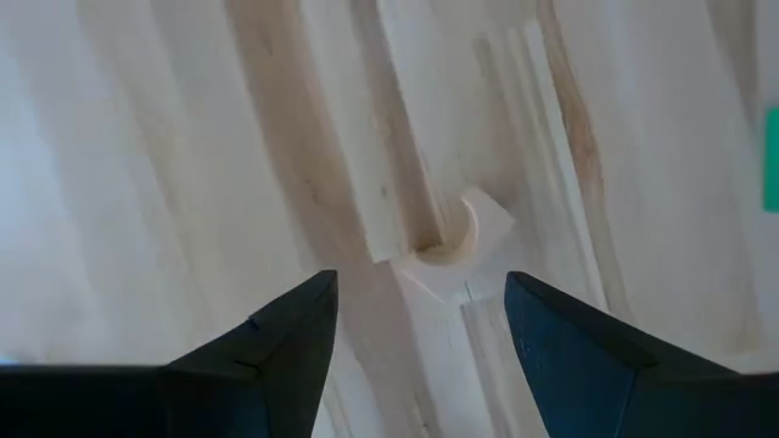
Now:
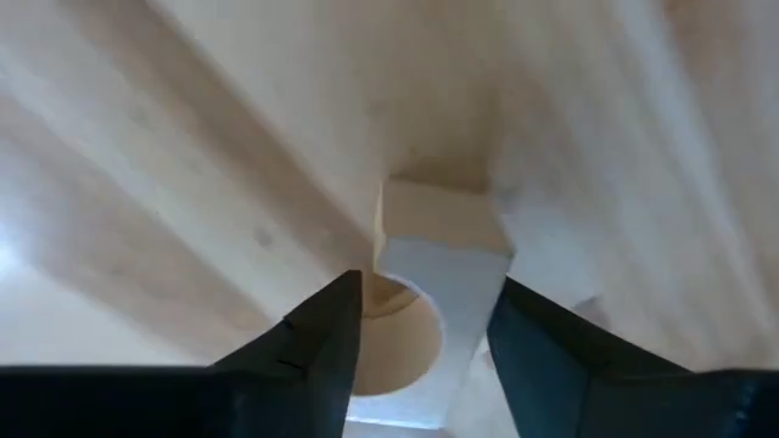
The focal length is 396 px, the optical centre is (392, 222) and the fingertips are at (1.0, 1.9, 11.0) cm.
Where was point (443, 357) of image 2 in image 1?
[475, 251]
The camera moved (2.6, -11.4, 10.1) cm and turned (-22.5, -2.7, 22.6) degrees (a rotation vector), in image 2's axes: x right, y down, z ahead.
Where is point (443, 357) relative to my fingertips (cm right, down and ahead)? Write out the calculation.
In image 1: (475, 251)
Lens distortion: small
With the camera's turn undone = (475, 251) rotated by (22.5, 2.7, -22.6) degrees = (474, 53)
Disparity in y = 53 - 357 = -304 px
Pixels from centre = 53 - 222 = -169 px
Depth = (focal length × move down - pixels from centre × move ahead) / disparity = (396 × (-11.4) - (-169) × 10.1) / (-304) = (-4514.4 - (-1706.9)) / (-304) = -2807.5 / (-304) = 9.2 cm
Right of the camera = (x - centre x) × depth / focal length = (443 - 392) × 9.2 / 396 = 1.2 cm
Down from the camera = (y - centre y) × depth / focal length = (357 - 222) × 9.2 / 396 = 3.1 cm
From the fingertips = (right, down, depth) - fingertips = (1.2, 3.1, 9.2) - (1.0, 1.9, 11.0) = (0.2, 1.2, -1.8) cm
Between the fingers? yes
